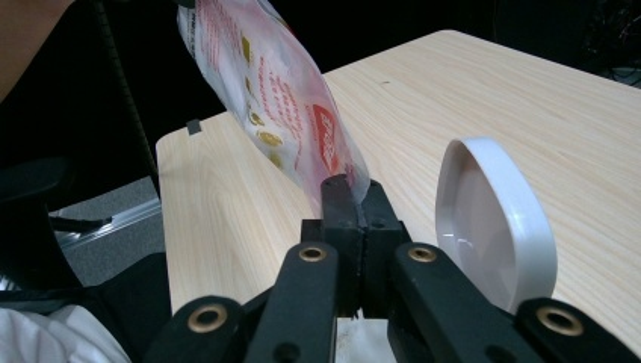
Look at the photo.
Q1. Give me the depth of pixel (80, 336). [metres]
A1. 0.326

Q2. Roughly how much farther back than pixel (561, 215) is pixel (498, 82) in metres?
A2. 0.180

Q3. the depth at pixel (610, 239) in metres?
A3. 0.273

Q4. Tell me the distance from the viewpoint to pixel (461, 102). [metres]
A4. 0.457

